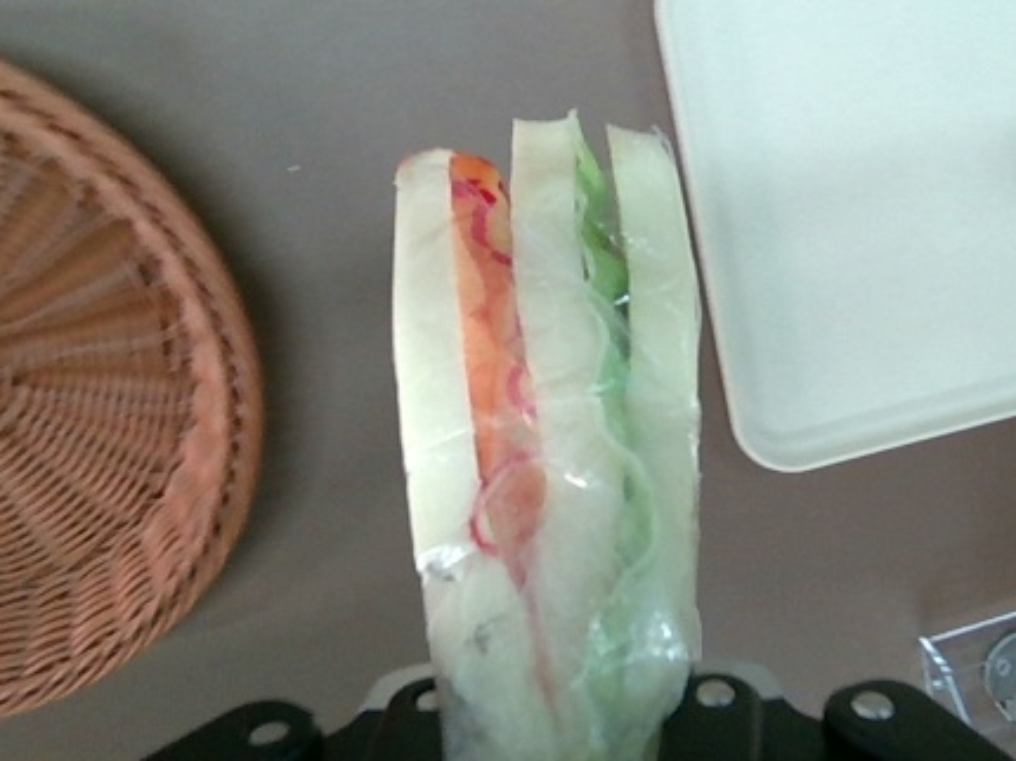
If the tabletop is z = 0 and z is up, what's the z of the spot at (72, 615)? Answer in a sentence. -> Relative to the tabletop, the height of the spot at (72, 615) is 0.032 m.
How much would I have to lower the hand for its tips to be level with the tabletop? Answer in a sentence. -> The fingertips are 0.279 m off the tabletop.
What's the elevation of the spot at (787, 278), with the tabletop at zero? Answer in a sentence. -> The spot at (787, 278) is 0.000 m above the tabletop.
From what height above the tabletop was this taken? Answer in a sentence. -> The camera is 0.426 m above the tabletop.
